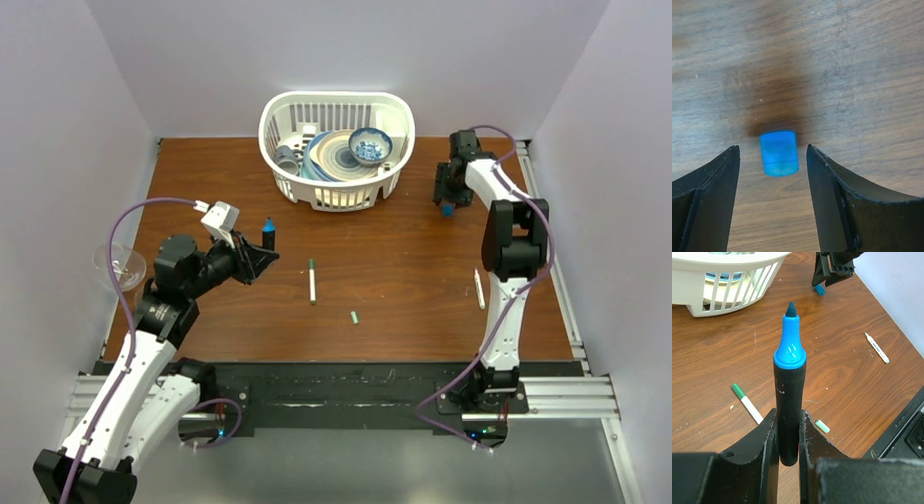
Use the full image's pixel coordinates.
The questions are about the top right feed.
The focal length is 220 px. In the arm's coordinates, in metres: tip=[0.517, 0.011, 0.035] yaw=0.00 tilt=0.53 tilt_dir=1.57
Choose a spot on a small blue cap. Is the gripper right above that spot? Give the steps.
Small blue cap: pixel (779, 153)
Spot straight below the gripper: (772, 146)
Error right in the picture ≈ 0.005 m
Error up in the picture ≈ -0.005 m
Picture right, in the arm's axes = (cos(yaw), sin(yaw)) = (cos(0.00), sin(0.00)) = (1.000, 0.000)
Picture up, in the arm's axes = (-sin(yaw), cos(yaw)) = (0.000, 1.000)
Move = error right × picture right + error up × picture up = 0.005 × (1.000, 0.000) + (-0.005) × (0.000, 1.000) = (0.005, -0.005) m
New position = tip + move = (0.517, 0.011) + (0.005, -0.005) = (0.522, 0.006) m
Length of the move = √(0.005² + (-0.005)²) = 0.007 m
Lined up (within 0.02 m)? 0.007 < 0.02, so yes
